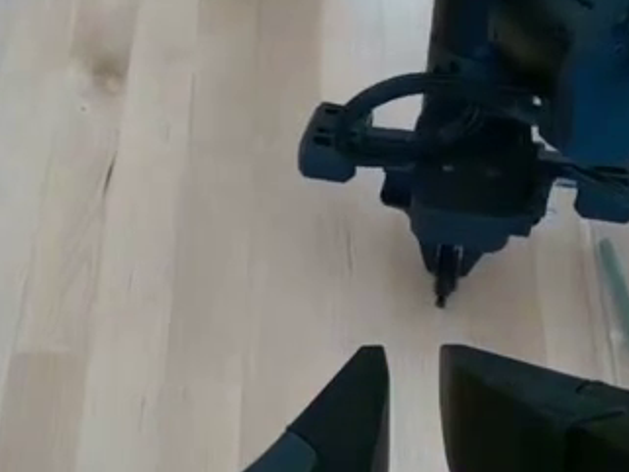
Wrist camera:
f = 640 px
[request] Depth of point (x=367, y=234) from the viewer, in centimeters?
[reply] 42.6 cm.
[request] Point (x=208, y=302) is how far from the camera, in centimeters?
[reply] 40.9 cm.
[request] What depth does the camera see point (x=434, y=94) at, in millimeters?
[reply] 301 mm.
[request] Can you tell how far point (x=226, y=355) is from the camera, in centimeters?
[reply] 39.4 cm.
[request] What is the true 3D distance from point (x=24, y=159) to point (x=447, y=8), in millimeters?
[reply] 320 mm.
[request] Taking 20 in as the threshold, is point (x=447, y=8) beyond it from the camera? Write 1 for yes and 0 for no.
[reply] 0
